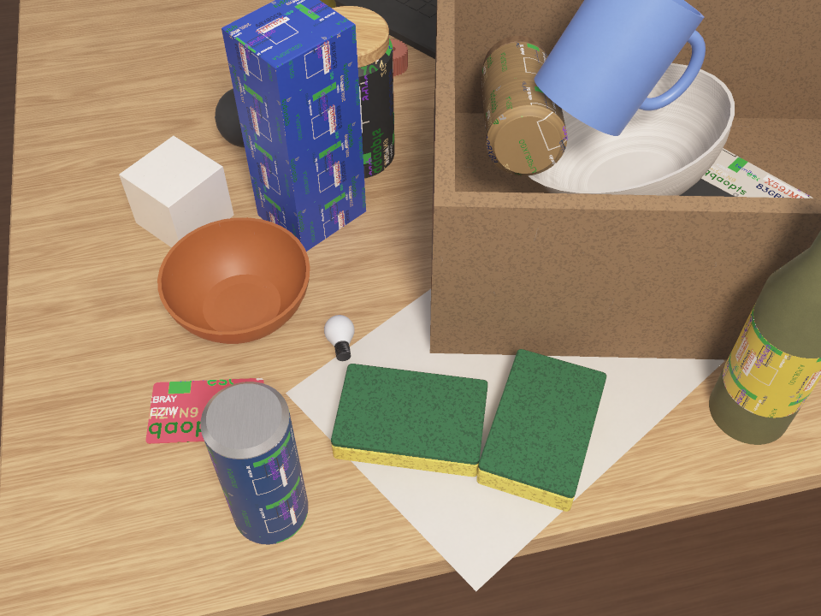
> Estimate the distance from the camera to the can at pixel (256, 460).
53.4 centimeters
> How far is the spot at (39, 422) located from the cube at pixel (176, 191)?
21.3 centimeters
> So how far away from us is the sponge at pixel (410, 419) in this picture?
66.3 centimeters
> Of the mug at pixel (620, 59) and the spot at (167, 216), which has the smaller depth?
the mug at pixel (620, 59)
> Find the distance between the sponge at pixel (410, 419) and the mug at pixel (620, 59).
29.8 centimeters
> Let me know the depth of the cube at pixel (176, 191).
75.4 centimeters
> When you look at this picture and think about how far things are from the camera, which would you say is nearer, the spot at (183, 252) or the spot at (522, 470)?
the spot at (522, 470)
